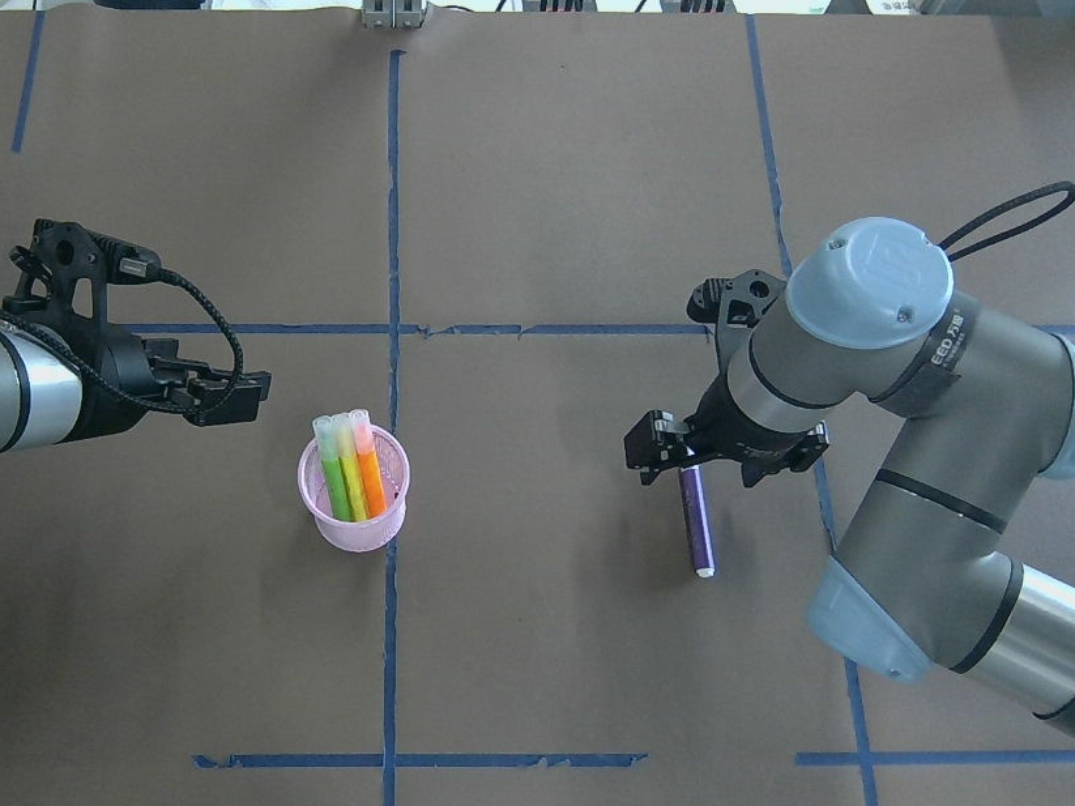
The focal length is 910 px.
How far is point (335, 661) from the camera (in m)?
0.786
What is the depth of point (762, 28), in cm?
103.6
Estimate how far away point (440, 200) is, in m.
0.948
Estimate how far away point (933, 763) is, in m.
0.761
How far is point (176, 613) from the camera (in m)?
0.797
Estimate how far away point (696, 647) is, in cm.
79.2
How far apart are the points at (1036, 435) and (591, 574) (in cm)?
37.8
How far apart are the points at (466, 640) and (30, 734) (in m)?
0.374
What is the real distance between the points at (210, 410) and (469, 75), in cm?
59.5
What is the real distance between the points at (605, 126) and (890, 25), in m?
0.364
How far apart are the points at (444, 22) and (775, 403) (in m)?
0.652
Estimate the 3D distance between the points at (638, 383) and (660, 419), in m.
0.182
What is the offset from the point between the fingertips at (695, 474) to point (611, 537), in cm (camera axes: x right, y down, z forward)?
-6.9, 5.7, 2.2
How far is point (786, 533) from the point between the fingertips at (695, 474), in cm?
10.8
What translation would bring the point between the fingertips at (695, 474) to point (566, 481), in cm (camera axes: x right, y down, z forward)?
-10.6, 0.8, 4.4
